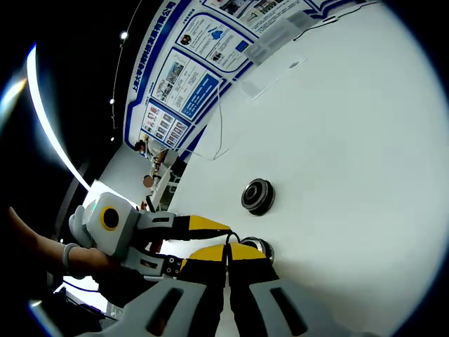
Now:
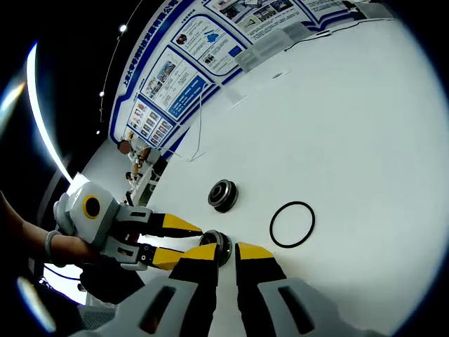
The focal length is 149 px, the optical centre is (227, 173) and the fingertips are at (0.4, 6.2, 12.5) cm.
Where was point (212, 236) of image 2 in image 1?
[252, 244]
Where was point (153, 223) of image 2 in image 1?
[177, 227]
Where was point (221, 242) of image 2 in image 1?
[263, 249]
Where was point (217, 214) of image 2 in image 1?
[253, 217]
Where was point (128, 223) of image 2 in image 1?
[150, 230]
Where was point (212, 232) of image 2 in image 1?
[252, 240]
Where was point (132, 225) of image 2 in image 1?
[155, 231]
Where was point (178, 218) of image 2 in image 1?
[205, 219]
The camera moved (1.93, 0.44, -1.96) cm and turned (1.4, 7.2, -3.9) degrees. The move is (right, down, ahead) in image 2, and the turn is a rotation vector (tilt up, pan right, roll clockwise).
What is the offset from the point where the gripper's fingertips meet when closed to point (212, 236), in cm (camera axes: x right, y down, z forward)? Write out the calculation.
Match in image 1: (252, 244)
Lens distortion: too large to triangulate
Depth by eye: about 15.4 cm
Right of the camera: about -1.7 cm
Down from the camera: about 6.9 cm
Offset = (right, down, depth) - fingertips = (-1.7, 6.9, 15.4) - (0.4, 6.2, 12.5) = (-2.1, 0.7, 2.9) cm
Would closing now pinch that exact spot? no
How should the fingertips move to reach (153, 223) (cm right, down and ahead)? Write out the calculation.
Match in image 1: (177, 227)
Lens distortion: too large to triangulate
Depth by eye: about 15.3 cm
Right of the camera: about -8.7 cm
Down from the camera: about 5.9 cm
Offset = (right, down, depth) - fingertips = (-8.7, 5.9, 15.3) - (0.4, 6.2, 12.5) = (-9.1, -0.3, 2.8) cm
Would closing now pinch that exact spot? no
